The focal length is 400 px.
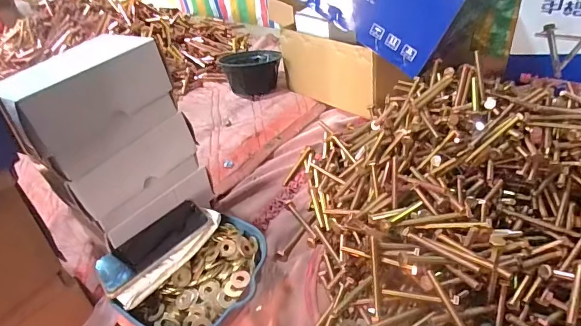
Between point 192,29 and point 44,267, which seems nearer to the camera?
point 44,267

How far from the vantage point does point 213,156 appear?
32.43 inches

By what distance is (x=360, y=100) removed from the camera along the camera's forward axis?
0.824 m

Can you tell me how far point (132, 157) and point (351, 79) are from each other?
18.48 inches

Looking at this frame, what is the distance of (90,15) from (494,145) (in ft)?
3.726

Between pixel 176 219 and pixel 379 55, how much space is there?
46.7 centimetres

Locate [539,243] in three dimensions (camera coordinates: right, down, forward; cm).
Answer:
(32.1, 10.5, 51.7)

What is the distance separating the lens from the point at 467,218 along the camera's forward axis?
52.5cm

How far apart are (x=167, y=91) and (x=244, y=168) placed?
0.907ft

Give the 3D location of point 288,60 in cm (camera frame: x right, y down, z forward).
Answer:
(-0.4, -24.6, 96.4)

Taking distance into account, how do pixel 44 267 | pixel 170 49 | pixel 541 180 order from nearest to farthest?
pixel 44 267 < pixel 541 180 < pixel 170 49

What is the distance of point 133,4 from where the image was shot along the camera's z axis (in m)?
1.192

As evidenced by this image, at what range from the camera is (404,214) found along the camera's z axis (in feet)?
1.809

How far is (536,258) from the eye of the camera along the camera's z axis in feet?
1.671

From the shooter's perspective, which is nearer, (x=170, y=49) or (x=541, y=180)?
(x=541, y=180)

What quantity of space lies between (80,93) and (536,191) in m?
0.639

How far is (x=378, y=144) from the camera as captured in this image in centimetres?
66.0

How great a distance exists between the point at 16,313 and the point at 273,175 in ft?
1.423

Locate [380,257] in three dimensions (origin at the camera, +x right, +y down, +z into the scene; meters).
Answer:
(0.117, 0.123, 0.519)

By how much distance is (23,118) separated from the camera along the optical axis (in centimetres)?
41.3

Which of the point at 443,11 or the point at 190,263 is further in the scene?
the point at 443,11

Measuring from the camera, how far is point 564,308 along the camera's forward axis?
0.445 m

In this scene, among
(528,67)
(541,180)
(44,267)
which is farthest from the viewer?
(528,67)
